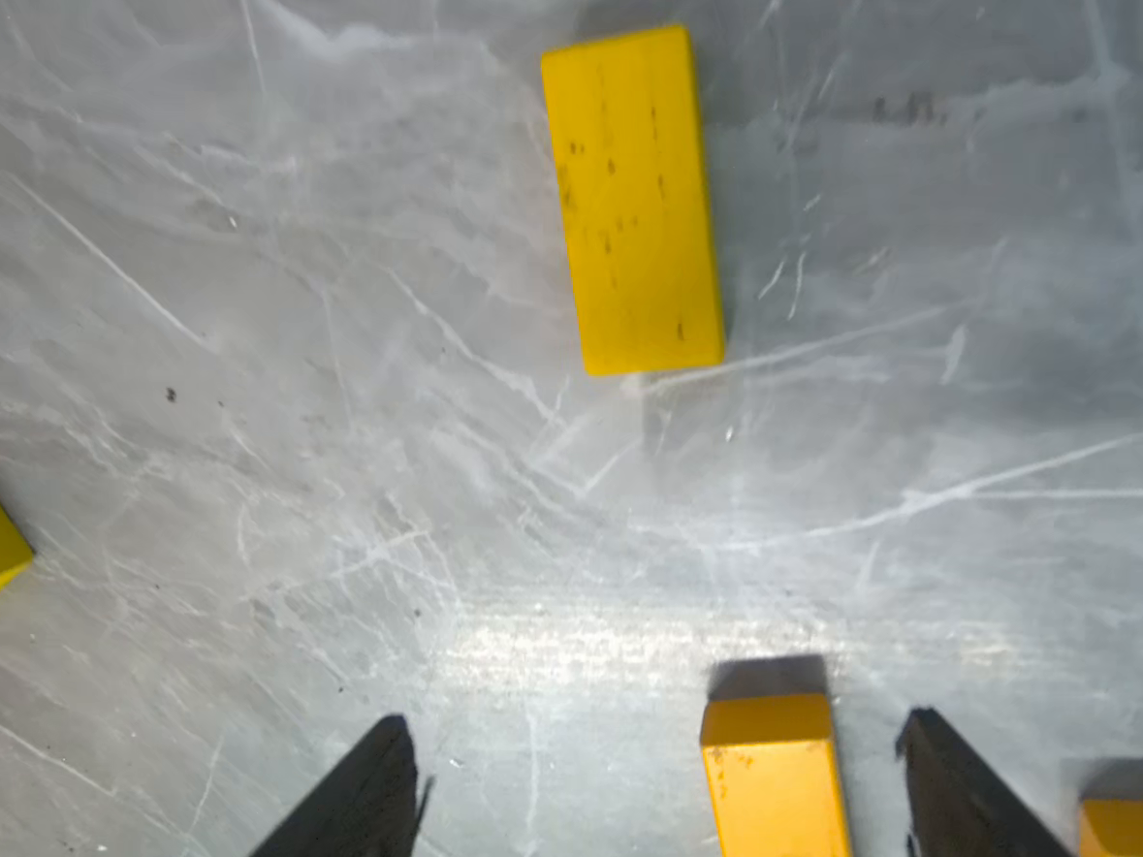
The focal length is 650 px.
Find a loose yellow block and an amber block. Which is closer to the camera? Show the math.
Loose yellow block: pixel (637, 202), depth: about 12.7 cm
Amber block: pixel (781, 818), depth: about 14.7 cm
Compare the depths: 12.7 < 14.7
Answer: loose yellow block
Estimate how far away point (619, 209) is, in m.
0.128
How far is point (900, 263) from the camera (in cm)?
13.3
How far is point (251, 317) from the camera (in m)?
0.162
